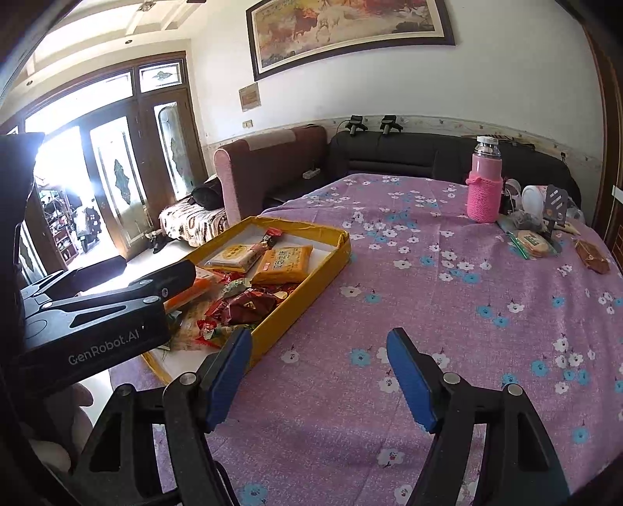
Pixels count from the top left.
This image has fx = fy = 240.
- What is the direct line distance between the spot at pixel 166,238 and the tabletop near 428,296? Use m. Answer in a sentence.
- Going straight from the spot at pixel 166,238 to the tabletop near 428,296 covers 3.01 meters.
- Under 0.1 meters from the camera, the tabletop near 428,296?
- no
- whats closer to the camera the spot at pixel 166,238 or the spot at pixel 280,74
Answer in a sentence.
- The spot at pixel 166,238 and the spot at pixel 280,74 differ in depth, and the closer of them is the spot at pixel 280,74.
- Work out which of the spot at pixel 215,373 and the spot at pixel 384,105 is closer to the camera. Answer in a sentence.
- Of the spot at pixel 215,373 and the spot at pixel 384,105, the one in front from the camera's view is the spot at pixel 215,373.
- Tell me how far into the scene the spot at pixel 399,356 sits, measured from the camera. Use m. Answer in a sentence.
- Along the camera's viewing axis, the spot at pixel 399,356 is 0.10 meters out.
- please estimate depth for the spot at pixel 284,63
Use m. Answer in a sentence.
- From the lens, the spot at pixel 284,63 is about 1.61 meters away.
